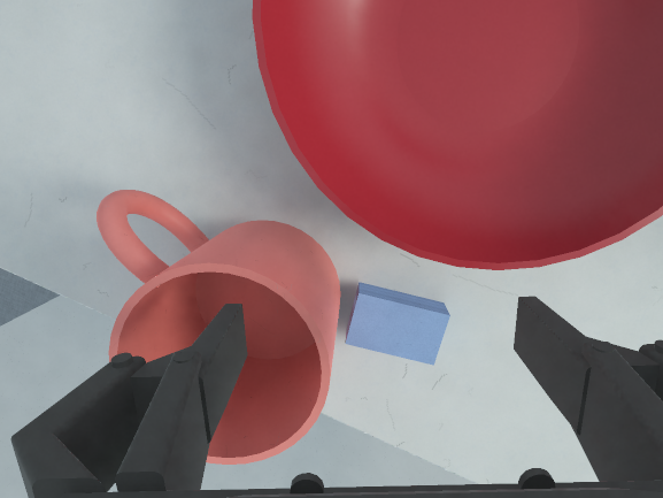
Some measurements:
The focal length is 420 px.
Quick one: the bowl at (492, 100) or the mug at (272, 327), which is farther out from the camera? The mug is the farther one.
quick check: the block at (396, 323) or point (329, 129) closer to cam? I'd say point (329, 129).
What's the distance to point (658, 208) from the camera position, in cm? Around 15.6 centimeters.
